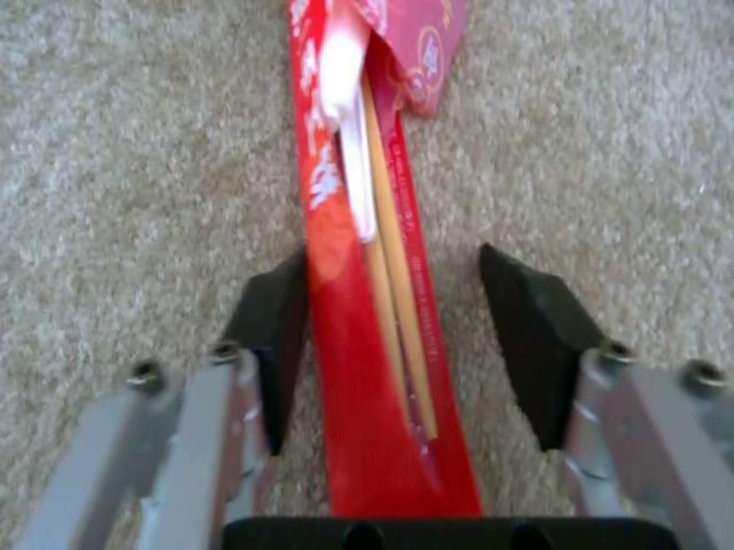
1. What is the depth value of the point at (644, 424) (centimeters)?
approximately 6.4 centimeters
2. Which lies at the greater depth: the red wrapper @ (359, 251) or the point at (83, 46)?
the point at (83, 46)
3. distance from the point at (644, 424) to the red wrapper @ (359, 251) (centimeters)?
approximately 7.6 centimeters
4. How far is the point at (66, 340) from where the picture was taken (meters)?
approximately 0.125 meters
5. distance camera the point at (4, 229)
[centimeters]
approximately 13.3 centimeters
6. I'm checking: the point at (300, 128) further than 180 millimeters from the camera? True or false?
false
